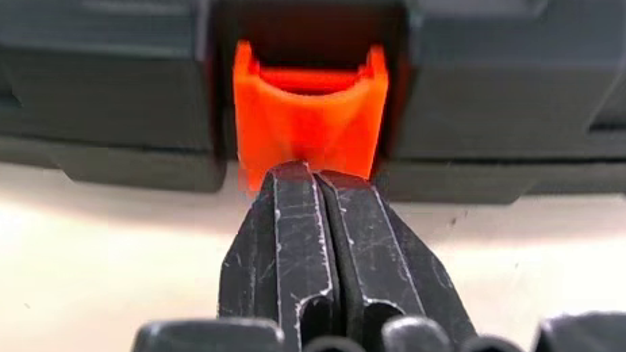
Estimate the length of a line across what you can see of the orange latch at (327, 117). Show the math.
Real size ≈ 2.6 cm
Endpoints: (234, 117), (383, 117)
Size in pixels = 383 - 234 = 149 px
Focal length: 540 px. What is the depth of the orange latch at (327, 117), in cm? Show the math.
Distance = focal length · real size / size in pixels = 540 · 2.6 / 149 = 9.4 cm
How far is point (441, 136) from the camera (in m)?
0.099
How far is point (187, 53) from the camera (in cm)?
8.6
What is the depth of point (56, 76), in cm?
9.2
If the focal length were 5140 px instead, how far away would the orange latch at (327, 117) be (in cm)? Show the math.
Distance = focal length · real size / size in pixels = 5140 · 2.6 / 149 = 89.7 cm
